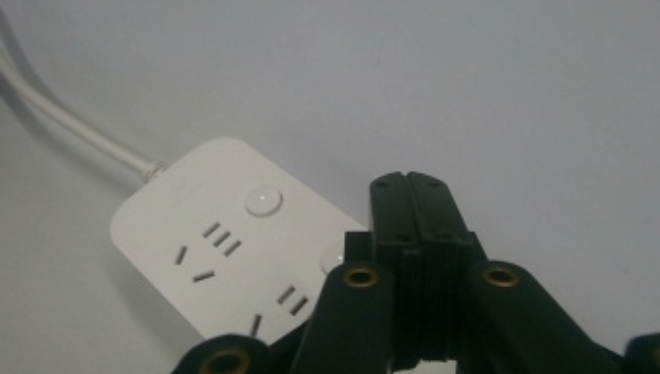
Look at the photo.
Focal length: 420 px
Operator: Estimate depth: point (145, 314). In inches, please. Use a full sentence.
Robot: The z-distance from the camera to point (145, 314) is 7.3 in.
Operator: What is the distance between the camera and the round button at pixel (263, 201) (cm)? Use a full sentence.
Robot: The depth of the round button at pixel (263, 201) is 17.4 cm.
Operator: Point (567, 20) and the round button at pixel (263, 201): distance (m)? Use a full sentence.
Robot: The round button at pixel (263, 201) lies at a distance from point (567, 20) of about 0.250 m.
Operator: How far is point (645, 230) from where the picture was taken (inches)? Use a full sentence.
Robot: Relative to the camera, point (645, 230) sits at a depth of 7.4 in.
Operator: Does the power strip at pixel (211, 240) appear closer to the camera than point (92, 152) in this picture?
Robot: Yes.
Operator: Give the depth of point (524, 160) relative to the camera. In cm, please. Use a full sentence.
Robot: The camera sees point (524, 160) at a depth of 21.5 cm.
